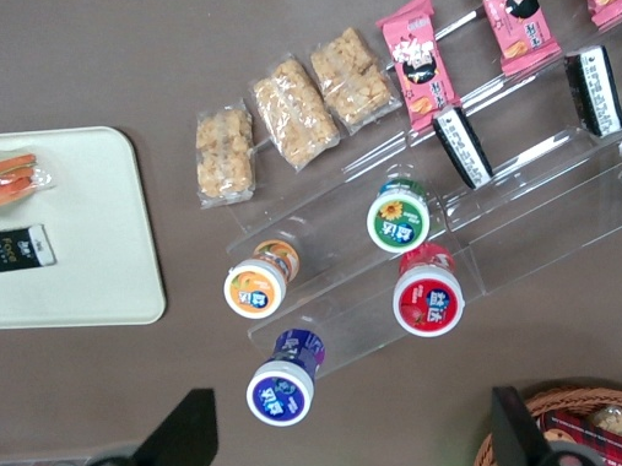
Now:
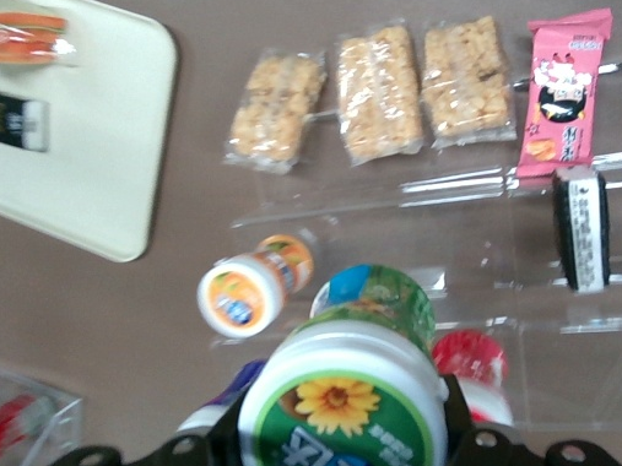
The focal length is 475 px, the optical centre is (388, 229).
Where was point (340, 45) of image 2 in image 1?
[252, 90]
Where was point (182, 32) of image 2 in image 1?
[128, 127]
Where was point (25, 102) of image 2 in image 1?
[26, 229]
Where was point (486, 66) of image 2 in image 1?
[361, 64]
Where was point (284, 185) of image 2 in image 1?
[253, 210]
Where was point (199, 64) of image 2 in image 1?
[152, 145]
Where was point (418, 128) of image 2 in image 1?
[332, 125]
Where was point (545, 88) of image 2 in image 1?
[405, 63]
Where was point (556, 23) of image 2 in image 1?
[394, 17]
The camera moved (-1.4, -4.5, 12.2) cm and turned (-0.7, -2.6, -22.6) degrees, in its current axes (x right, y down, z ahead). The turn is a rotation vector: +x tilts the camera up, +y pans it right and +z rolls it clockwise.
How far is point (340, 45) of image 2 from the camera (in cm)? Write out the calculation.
Same point in image 1: (252, 90)
Lens distortion: small
Corrected for the turn = (252, 90) rotated by (0.7, 2.6, 22.6) degrees = (338, 48)
Disparity in y = 48 - 45 = 3 px, too small to triangulate
Depth ≈ 42.4 cm
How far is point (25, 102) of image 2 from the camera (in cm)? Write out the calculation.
Same point in image 1: (26, 229)
Lens distortion: small
Corrected for the turn = (26, 229) rotated by (0.7, 2.6, 22.6) degrees = (86, 93)
Disparity in x = 86 - 25 = 61 px
Pixels from centre = 86 - 388 = -302 px
Depth = (focal length × move right - pixels from centre × move ahead) / disparity = (475 × (-1.4) - (-302) × 12.2) / 61 = (-665 - (-3684.4)) / 61 = 3019.4 / 61 = 49.5 cm
